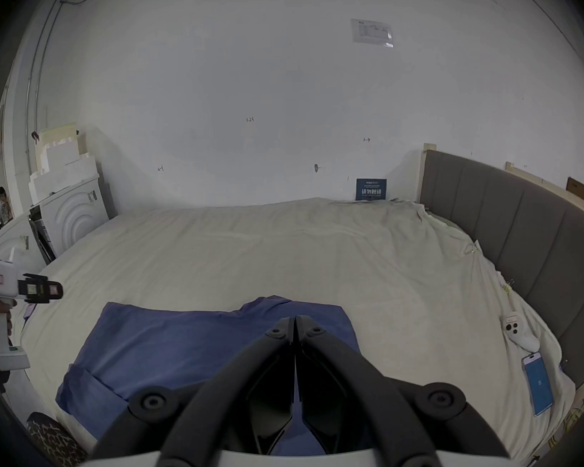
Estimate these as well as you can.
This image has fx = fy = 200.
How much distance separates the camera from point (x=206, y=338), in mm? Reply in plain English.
Seen from the camera, point (x=206, y=338) lies at a depth of 356 mm.
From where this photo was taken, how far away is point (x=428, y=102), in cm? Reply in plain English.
Point (x=428, y=102) appears at a camera distance of 79.0 cm.
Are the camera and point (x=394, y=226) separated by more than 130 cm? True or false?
false
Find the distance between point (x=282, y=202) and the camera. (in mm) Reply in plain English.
The depth of point (x=282, y=202) is 1098 mm.
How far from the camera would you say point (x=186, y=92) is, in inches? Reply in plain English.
In this image, the depth of point (x=186, y=92) is roughly 34.1 in.
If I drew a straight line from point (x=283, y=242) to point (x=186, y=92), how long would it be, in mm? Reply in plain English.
In the real scene, point (x=283, y=242) and point (x=186, y=92) are separated by 1034 mm, point to point.
